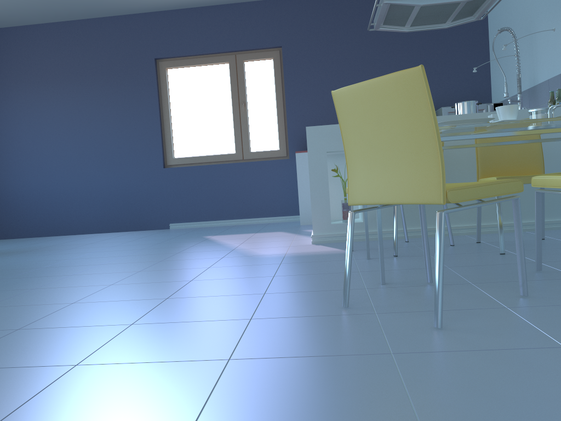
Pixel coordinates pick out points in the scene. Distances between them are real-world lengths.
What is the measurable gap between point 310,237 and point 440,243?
2449 mm

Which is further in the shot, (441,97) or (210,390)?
(441,97)

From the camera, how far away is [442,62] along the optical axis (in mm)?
5306

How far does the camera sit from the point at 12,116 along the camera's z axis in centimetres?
578

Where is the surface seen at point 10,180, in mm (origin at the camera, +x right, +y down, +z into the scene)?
(-3244, -358, 5829)

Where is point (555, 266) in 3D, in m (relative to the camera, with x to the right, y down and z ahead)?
(1.14, 0.23, 2.01)

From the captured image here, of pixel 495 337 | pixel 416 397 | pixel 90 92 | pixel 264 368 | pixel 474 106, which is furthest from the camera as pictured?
pixel 90 92

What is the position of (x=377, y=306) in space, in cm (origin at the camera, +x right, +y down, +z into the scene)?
(31, 31, 158)

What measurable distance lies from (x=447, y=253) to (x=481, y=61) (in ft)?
11.6

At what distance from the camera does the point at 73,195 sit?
5.77 metres

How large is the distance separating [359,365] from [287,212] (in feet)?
14.7

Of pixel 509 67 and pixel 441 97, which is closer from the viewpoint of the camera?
pixel 509 67

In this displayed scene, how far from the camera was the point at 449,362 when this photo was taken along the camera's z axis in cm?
106

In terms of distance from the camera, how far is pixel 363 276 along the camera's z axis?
2.08 meters

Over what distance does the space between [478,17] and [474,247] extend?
2.00m

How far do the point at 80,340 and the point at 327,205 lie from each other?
7.00ft

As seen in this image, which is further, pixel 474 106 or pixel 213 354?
pixel 474 106

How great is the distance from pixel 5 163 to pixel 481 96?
5.55 metres

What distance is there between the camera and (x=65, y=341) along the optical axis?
1424 mm

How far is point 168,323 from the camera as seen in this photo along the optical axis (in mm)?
1543

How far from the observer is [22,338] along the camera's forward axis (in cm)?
149

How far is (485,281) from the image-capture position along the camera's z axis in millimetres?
1826

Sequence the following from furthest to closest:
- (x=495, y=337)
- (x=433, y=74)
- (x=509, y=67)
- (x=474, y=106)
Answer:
(x=433, y=74) > (x=509, y=67) > (x=474, y=106) > (x=495, y=337)
